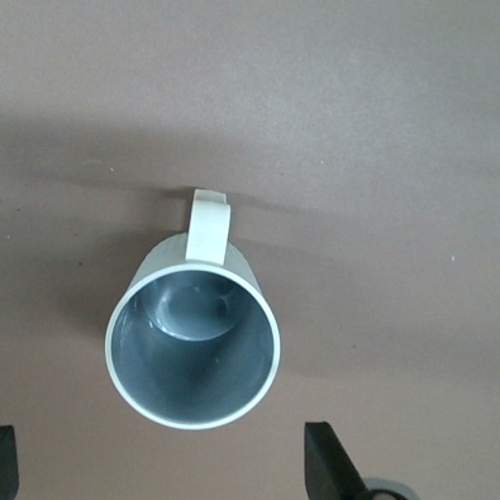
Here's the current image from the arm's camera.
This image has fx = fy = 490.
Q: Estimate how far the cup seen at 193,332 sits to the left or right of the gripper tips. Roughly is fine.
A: 1 cm right.
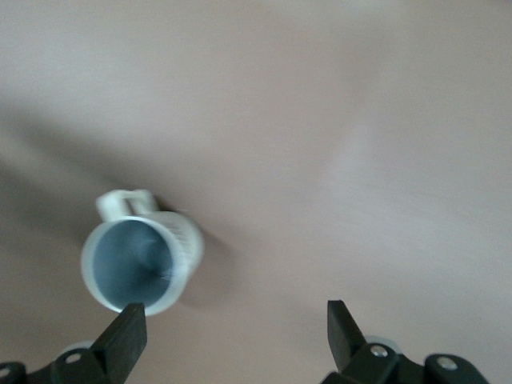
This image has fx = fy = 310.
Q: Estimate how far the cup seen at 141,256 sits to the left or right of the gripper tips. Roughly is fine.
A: 11 cm left.
